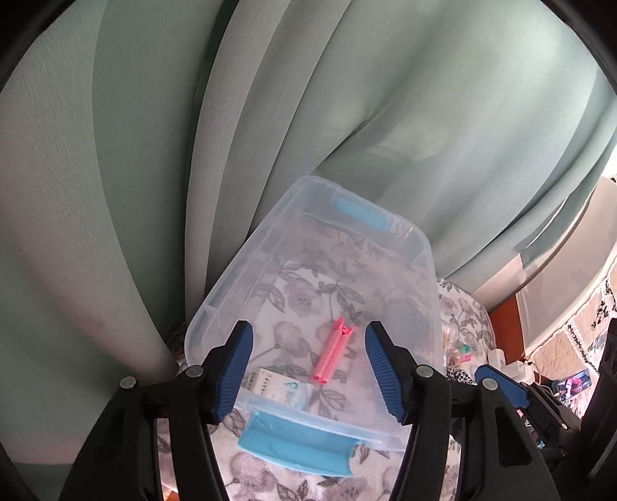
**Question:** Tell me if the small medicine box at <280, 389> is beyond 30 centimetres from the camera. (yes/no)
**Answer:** no

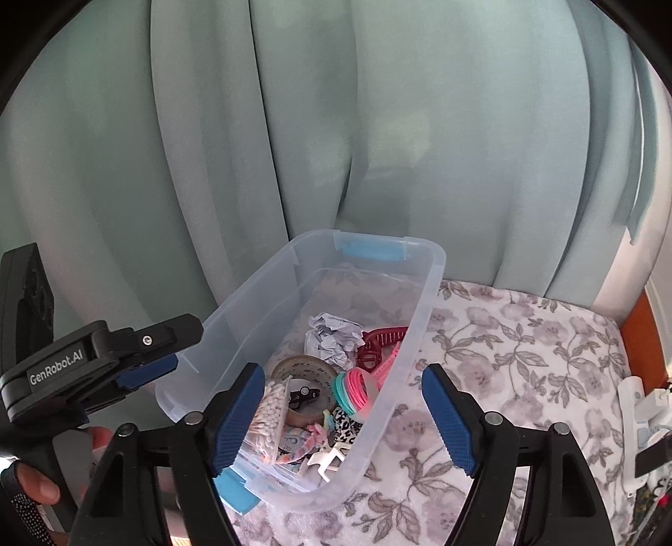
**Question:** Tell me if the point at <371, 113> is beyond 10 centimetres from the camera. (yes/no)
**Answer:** yes

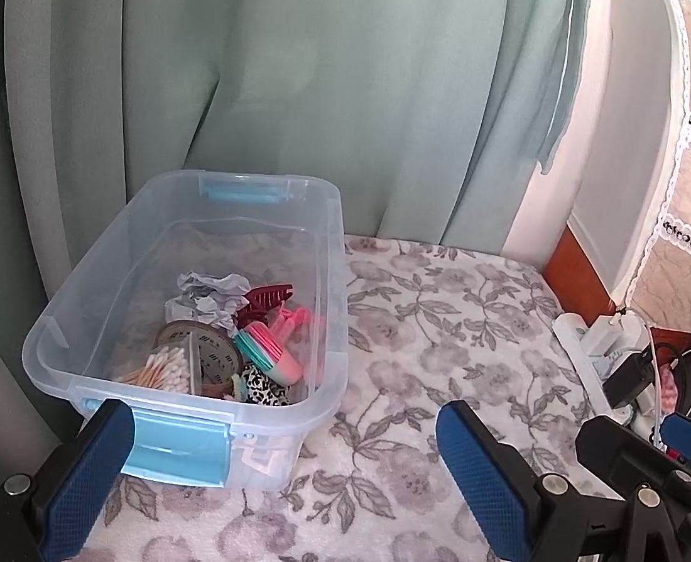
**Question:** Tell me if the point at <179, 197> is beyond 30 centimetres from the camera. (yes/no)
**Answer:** yes

